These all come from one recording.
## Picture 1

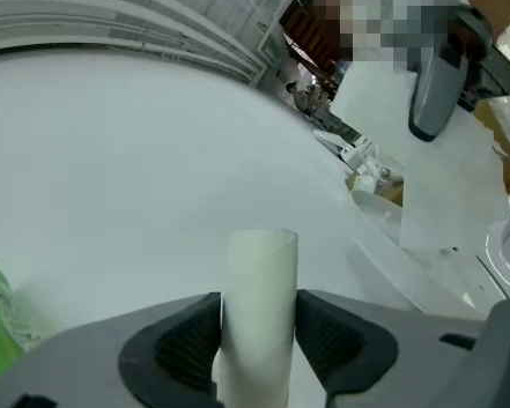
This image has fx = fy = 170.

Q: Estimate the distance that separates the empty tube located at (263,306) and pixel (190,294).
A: 15.9 cm
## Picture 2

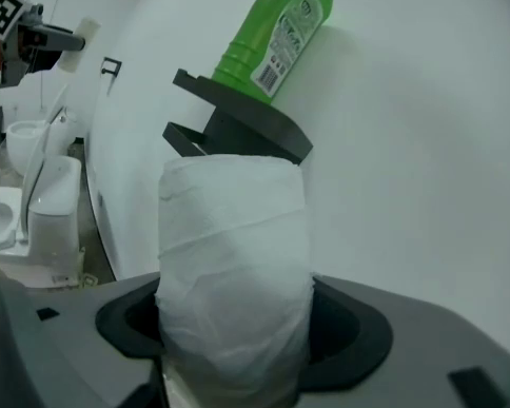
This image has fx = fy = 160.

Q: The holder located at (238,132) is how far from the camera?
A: 21.4 cm
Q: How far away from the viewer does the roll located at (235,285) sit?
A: 7.0 cm
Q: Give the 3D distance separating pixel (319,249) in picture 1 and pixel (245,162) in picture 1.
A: 33.0 cm
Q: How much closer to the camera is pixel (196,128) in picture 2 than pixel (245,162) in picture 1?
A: 27.2 cm
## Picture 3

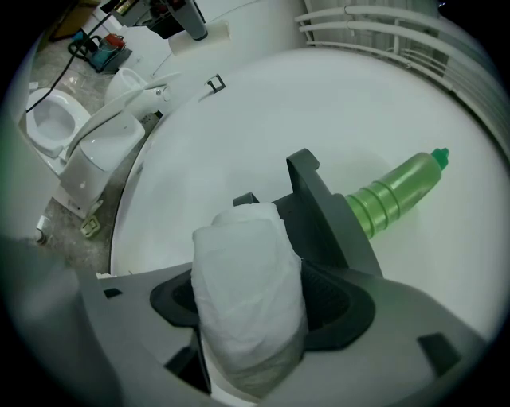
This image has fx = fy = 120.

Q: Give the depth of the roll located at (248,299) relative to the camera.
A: 5.1 cm
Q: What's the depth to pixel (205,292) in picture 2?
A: 6.8 cm
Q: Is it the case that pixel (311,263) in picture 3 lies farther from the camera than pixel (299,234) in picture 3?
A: nope
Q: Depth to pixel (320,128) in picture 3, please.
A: 22.3 cm
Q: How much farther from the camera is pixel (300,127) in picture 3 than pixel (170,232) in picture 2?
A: 16.8 cm
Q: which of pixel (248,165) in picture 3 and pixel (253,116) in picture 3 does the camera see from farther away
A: pixel (253,116) in picture 3
